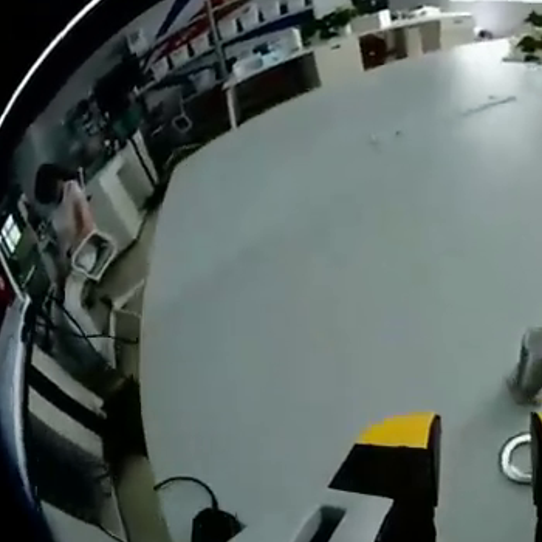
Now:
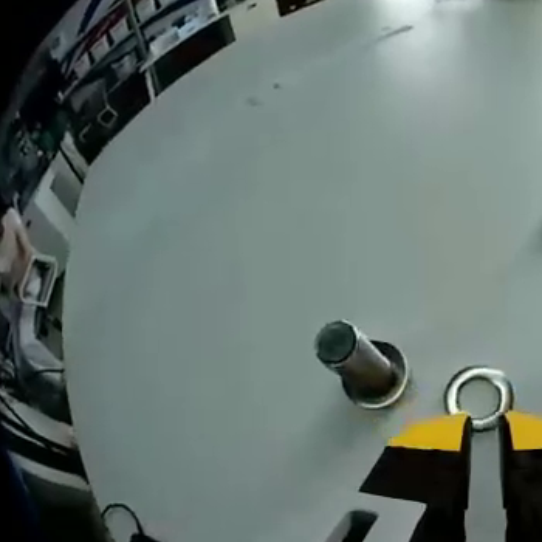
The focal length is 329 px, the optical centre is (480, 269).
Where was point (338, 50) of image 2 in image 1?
[449, 110]
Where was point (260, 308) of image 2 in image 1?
[412, 324]
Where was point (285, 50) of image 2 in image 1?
[393, 100]
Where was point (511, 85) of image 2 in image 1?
out of view
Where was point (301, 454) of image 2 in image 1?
[447, 444]
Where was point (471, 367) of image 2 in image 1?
out of view
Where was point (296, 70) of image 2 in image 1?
[411, 123]
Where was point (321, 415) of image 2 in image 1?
[471, 412]
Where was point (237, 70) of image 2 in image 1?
[345, 111]
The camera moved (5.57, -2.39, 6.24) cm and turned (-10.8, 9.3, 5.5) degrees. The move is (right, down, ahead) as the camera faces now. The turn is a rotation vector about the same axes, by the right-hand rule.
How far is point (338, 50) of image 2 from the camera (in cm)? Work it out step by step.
In image 1: (449, 110)
Lens distortion: too large to triangulate
Depth: about 40.1 cm
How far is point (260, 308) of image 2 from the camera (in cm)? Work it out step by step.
In image 1: (412, 324)
Lens distortion: too large to triangulate
Depth: about 18.4 cm
